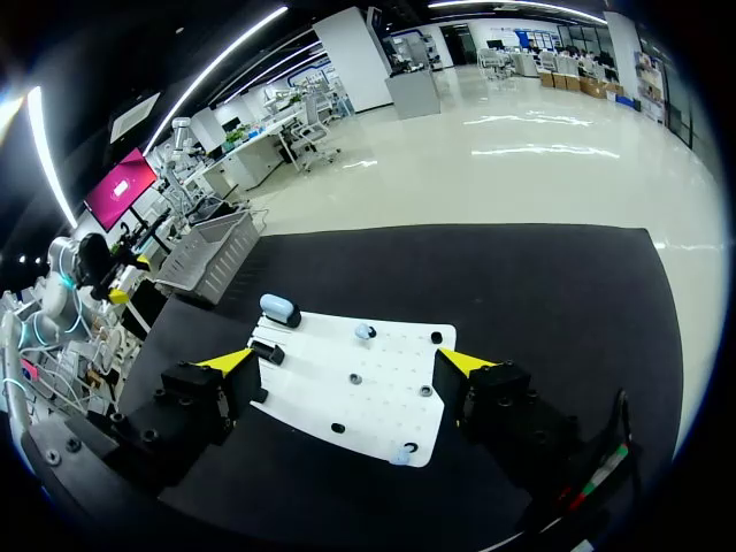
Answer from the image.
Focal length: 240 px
Can you tell how far the point at (429,248) is from the camera?
35.3 cm
Which has more distance from the camera: the point at (414,116) or the point at (258,451)?
The point at (414,116)
How much distance separates the camera from the point at (326,161)?
314.0 cm
Which one's further back, the point at (524,274) or the point at (331,96)?
The point at (331,96)
If I'm looking through this camera, how far away is the point at (206,352)?
38.3 cm
How much is the distance from the point at (331,96) to the point at (326,161)?
260.2 cm
